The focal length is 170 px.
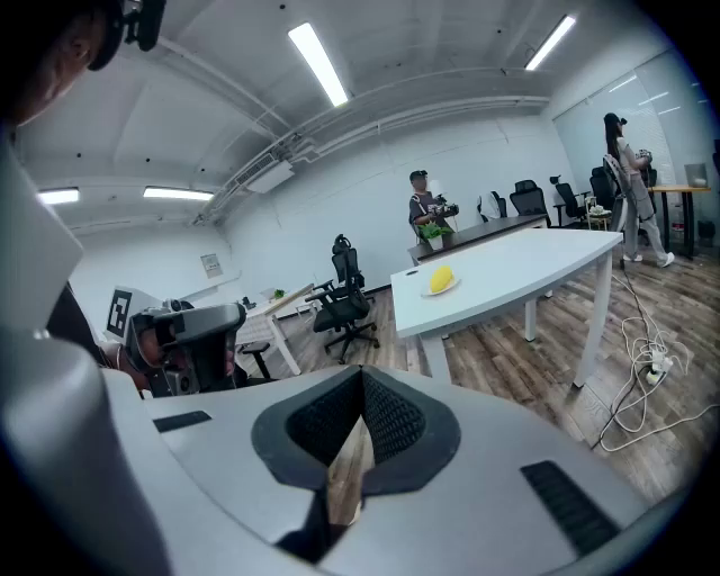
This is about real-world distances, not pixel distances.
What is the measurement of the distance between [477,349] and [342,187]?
3.41 meters

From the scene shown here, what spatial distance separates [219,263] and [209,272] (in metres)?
0.41

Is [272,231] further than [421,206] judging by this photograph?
Yes

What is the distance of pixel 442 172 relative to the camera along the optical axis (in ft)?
8.93

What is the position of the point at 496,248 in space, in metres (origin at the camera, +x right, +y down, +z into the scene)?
(0.648, -0.168, 0.686)

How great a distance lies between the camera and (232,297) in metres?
3.81

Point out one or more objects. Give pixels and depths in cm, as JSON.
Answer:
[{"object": "corn cob", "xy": [441, 277], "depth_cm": 50.9}]

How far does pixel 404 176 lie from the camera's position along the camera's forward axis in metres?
2.88

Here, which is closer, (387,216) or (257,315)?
(257,315)

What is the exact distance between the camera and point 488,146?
235.9cm

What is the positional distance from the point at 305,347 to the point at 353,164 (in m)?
3.40

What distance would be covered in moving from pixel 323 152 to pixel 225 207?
294.0 cm

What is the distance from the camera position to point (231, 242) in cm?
398.1

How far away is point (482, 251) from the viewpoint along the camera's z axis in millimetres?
727

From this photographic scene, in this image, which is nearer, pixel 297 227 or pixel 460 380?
pixel 460 380

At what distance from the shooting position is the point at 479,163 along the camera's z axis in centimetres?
250.6

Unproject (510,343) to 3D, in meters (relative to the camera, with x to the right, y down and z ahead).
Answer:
(1.089, 0.446, 0.978)

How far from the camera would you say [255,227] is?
12.217ft
